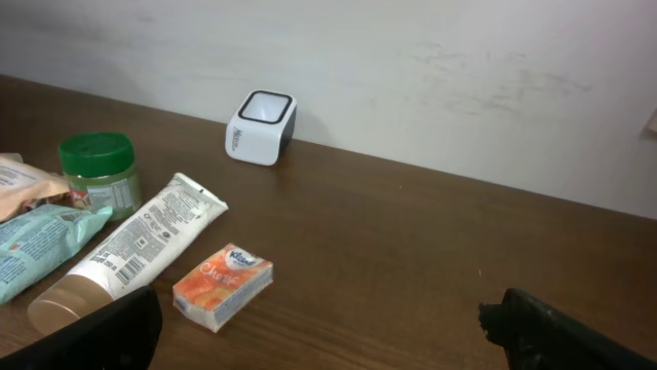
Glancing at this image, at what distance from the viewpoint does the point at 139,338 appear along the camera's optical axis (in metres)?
0.08

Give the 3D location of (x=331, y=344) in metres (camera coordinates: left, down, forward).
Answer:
(-0.005, 0.133, 0.275)

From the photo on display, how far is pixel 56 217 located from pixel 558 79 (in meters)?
0.66

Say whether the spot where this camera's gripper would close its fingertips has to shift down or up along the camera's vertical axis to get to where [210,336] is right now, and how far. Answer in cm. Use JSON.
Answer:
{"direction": "down", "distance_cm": 8.9}

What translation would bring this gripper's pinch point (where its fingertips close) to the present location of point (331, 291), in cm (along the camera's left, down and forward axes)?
(-0.6, 7.0, 23.1)

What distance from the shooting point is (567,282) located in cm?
38.4

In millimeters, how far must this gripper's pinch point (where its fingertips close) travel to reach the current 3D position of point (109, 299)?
226

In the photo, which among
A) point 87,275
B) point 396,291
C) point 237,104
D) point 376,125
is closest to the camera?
point 87,275

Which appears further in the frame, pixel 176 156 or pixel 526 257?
pixel 176 156

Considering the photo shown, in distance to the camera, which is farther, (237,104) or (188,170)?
(237,104)

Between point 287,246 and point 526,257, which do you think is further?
point 526,257

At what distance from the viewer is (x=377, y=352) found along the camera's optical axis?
27.5 centimetres

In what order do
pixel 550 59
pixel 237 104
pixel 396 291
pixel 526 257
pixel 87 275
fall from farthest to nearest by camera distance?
1. pixel 237 104
2. pixel 550 59
3. pixel 526 257
4. pixel 396 291
5. pixel 87 275

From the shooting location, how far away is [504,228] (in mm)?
469

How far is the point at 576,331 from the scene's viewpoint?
0.07 metres

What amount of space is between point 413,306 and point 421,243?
0.356ft

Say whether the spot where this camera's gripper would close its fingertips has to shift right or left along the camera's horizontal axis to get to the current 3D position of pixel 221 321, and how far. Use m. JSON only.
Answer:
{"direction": "left", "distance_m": 0.084}

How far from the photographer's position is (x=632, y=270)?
0.42 m

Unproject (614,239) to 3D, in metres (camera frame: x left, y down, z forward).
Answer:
(-0.421, 0.082, 0.481)

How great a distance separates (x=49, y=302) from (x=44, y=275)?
88 millimetres

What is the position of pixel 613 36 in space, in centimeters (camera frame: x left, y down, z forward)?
(-39.5, -20.2, 45.3)

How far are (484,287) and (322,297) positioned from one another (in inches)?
7.03

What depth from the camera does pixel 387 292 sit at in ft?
1.10

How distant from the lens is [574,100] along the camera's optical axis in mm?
501

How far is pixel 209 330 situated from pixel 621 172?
0.64m

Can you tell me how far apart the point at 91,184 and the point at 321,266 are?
0.25 metres

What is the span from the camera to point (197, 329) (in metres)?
0.27
